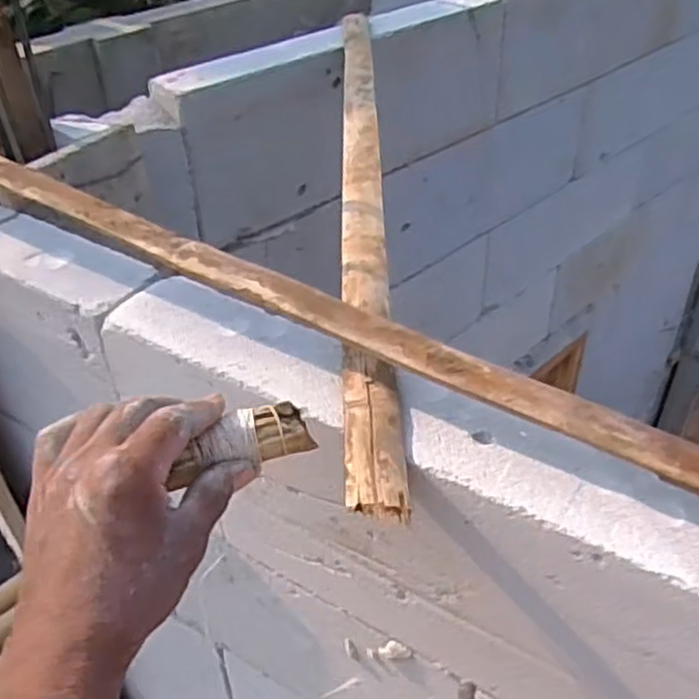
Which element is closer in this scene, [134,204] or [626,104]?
[134,204]

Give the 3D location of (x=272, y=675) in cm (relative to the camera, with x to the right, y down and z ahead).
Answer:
(-7.7, 33.0, 75.1)

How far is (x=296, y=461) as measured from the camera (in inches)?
20.79

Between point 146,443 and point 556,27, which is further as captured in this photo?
point 556,27

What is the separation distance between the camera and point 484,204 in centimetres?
139.5

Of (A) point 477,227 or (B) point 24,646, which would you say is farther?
(A) point 477,227

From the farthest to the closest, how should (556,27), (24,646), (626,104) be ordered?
(626,104) → (556,27) → (24,646)

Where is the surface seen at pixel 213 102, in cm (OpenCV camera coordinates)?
(-16.0, -29.1, 90.0)

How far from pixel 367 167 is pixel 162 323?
0.25 meters

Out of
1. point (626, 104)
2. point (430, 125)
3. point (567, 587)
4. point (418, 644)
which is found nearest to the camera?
point (567, 587)

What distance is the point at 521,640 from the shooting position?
0.47 meters

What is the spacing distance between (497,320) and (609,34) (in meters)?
0.62

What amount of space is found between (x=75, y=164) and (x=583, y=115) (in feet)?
3.92

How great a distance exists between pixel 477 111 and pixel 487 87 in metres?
0.04

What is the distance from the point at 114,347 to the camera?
1.879 feet

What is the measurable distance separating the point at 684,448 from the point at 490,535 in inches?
4.63

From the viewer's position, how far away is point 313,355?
516 millimetres

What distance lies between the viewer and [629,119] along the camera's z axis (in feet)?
5.86

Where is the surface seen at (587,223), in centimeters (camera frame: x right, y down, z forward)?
(59.8, -31.6, 187.1)

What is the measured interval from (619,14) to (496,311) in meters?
0.65

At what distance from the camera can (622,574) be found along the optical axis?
0.38 m

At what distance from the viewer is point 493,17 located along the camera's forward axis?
47.90 inches

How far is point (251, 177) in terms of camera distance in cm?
98.3
